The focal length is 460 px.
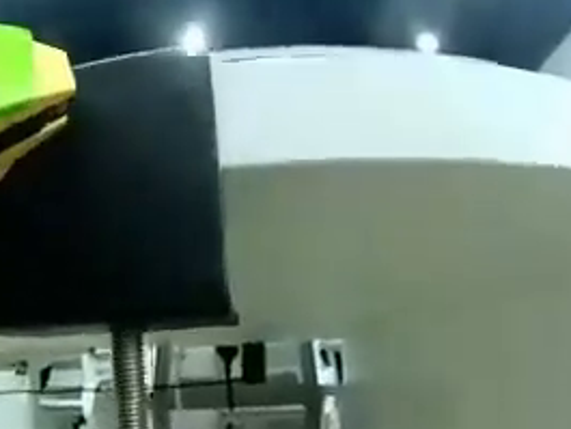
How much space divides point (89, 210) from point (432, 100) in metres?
0.072

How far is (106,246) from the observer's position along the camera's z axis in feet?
0.244

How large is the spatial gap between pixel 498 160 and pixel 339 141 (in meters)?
0.035

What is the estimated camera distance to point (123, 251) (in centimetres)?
7.4

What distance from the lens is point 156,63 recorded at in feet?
0.280

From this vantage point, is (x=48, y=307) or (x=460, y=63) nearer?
(x=48, y=307)

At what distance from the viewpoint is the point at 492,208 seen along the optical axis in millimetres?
115

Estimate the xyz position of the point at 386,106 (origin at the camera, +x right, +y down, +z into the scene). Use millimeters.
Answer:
(21, -22, 90)

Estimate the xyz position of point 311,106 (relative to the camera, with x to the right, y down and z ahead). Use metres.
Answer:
(0.006, -0.021, 0.089)

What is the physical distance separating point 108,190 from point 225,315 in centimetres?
3.0

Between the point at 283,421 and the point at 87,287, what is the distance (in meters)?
1.015

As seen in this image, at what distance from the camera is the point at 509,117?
0.302 ft

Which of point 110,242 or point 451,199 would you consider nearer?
point 110,242

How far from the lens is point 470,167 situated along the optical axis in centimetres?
9.1

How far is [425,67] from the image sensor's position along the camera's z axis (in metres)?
0.094

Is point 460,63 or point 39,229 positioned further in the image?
point 460,63

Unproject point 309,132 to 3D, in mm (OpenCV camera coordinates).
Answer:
(5, -16, 87)

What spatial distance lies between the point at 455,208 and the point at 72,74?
9.3cm

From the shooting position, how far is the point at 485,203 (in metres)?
0.112

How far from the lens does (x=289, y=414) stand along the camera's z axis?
38.63 inches

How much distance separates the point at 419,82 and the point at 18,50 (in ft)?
0.251
